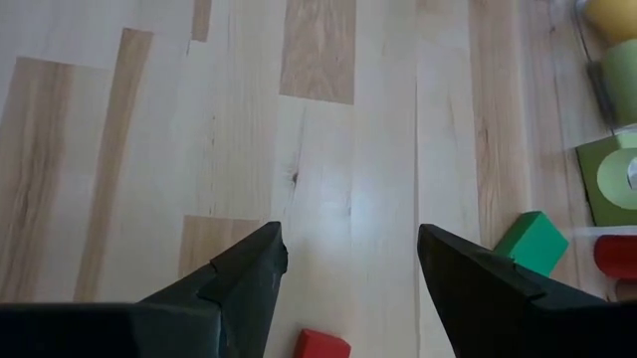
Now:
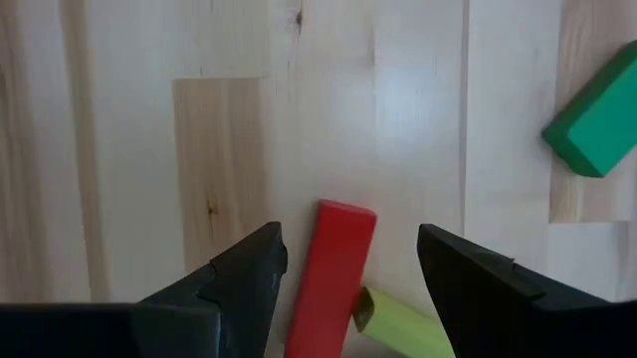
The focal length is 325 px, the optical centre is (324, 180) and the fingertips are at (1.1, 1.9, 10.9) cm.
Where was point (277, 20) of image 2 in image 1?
[278, 177]
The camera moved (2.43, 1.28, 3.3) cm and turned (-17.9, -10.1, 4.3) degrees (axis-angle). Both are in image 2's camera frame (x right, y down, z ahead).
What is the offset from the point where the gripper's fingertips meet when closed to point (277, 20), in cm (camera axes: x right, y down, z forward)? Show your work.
Same point in image 1: (278, 177)
Lens distortion: small
Corrected for the turn = (278, 177) rotated by (17.9, 10.1, -4.3) degrees = (331, 74)
Shift in x = 331 - 277 = 54 px
Pixels from centre = 331 - 324 = 7 px
Depth = (focal length * move right - pixels from centre * move ahead) / shift = (325 * 2.43 - 7 * 3.3) / 54 = (789.75 - 23.1) / 54 = 766.65 / 54 = 14.2 cm
Right of the camera = (x - centre x) * depth / focal length = (277 - 324) * 14.2 / 325 = -2.1 cm
Down from the camera = (y - centre y) * depth / focal length = (20 - 180) * 14.2 / 325 = -7.0 cm
Offset = (right, down, depth) - fingertips = (-2.1, -7.0, 14.2) - (1.1, 1.9, 10.9) = (-3.2, -8.9, 3.3) cm
If I closed now, would that point be between the fingertips? no
